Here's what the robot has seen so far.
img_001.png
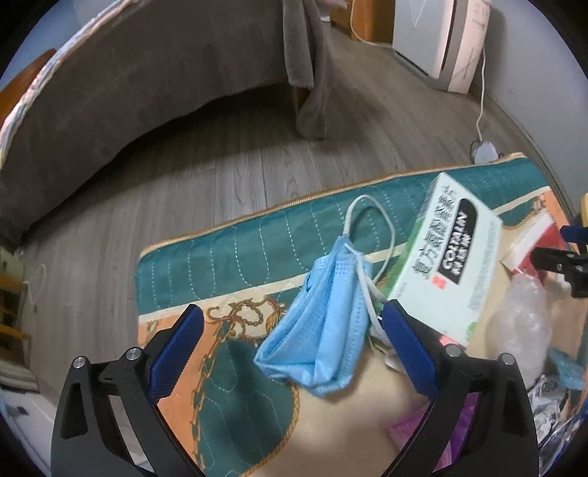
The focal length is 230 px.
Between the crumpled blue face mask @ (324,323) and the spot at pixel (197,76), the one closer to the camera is the crumpled blue face mask @ (324,323).
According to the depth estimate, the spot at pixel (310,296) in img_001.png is 11.5 centimeters from the camera.
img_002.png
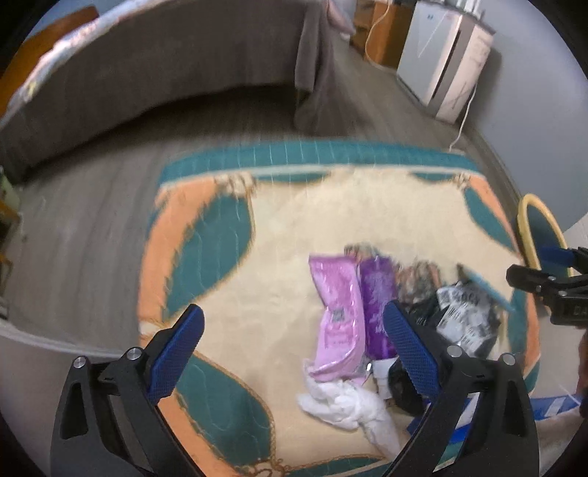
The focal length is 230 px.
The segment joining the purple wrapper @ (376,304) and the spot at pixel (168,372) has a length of 15.9 centimeters.
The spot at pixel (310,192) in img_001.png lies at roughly 46.3 centimeters from the camera.
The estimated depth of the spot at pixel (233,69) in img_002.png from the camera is 47.8 centimeters.
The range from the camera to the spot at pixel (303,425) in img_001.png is 11.2 centimeters.
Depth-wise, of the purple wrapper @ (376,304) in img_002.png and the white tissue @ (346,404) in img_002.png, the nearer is the white tissue.
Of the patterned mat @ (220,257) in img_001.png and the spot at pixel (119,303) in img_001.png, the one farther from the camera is the spot at pixel (119,303) in img_001.png.
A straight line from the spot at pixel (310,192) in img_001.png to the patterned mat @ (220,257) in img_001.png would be 34.1 centimeters long.
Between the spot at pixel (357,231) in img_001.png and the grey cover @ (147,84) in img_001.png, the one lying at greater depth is the grey cover @ (147,84) in img_001.png.
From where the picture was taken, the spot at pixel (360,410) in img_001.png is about 11.4 centimeters away.
